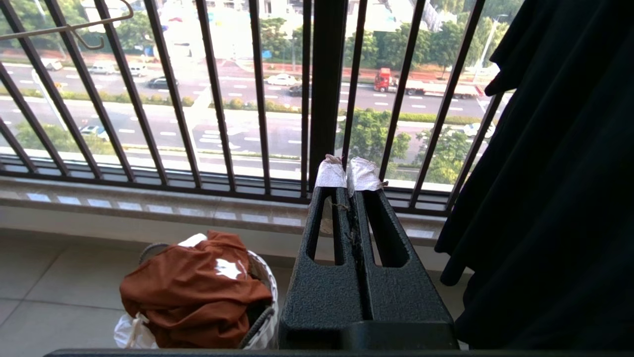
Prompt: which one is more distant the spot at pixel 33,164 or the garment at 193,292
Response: The spot at pixel 33,164.

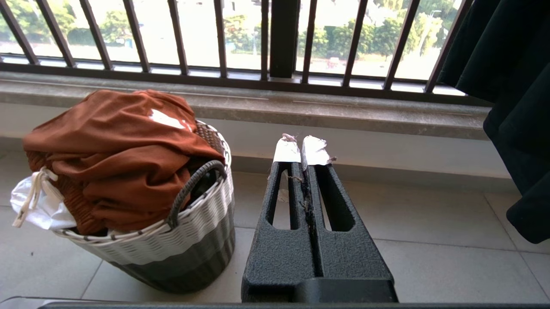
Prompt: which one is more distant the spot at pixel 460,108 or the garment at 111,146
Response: The spot at pixel 460,108.

